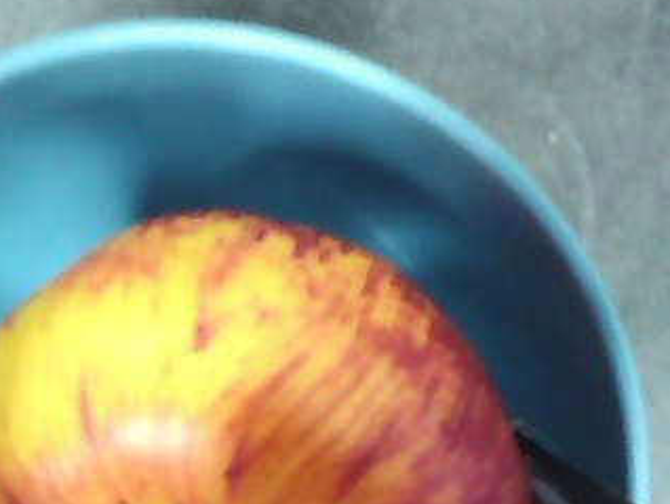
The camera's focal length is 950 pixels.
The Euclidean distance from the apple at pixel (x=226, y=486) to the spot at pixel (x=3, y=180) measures 3 in.
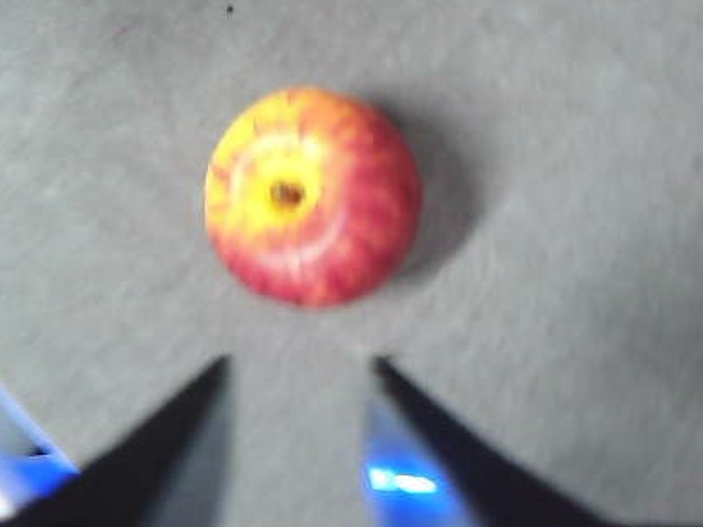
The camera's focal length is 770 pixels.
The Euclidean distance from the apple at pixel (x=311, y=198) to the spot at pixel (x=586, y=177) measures 4 in.
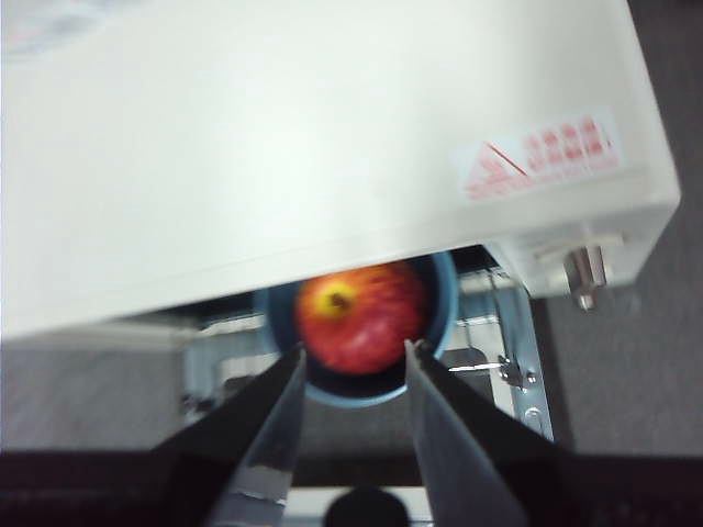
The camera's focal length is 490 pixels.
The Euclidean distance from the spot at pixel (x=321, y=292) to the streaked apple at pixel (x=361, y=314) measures 1 in.
